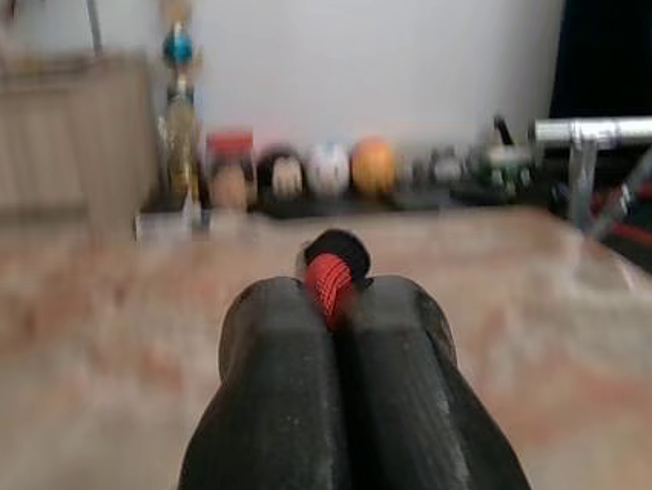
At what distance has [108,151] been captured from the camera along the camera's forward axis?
0.918 metres

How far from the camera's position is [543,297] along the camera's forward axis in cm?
52.5

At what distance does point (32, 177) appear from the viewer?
2.649 feet

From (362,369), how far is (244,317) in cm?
2.0

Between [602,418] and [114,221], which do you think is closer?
[602,418]

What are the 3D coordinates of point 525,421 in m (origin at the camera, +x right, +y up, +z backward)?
(0.116, -0.103, -0.364)

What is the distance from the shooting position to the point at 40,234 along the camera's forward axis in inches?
32.76

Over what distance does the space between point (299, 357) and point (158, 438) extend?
12.35 inches

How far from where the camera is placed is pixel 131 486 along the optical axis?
31.5 centimetres

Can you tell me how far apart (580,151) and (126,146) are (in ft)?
2.296

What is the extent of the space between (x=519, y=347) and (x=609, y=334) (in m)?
0.076

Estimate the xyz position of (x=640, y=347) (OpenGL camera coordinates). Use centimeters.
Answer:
(22.2, -7.3, -44.9)

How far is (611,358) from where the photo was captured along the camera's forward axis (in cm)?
43.5

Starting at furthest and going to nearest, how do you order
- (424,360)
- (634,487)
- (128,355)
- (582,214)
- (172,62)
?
1. (172,62)
2. (582,214)
3. (128,355)
4. (634,487)
5. (424,360)

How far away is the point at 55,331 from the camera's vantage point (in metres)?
0.478

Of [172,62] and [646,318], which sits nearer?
[646,318]

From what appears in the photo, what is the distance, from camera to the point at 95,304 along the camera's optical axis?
52.1cm

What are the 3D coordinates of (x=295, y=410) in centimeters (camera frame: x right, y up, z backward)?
(-0.3, -1.7, -6.2)

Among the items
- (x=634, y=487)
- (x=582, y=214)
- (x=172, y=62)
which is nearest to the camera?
(x=634, y=487)

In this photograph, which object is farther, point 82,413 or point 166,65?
point 166,65

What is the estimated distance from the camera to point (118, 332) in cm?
47.4

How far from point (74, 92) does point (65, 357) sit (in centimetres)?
47.4
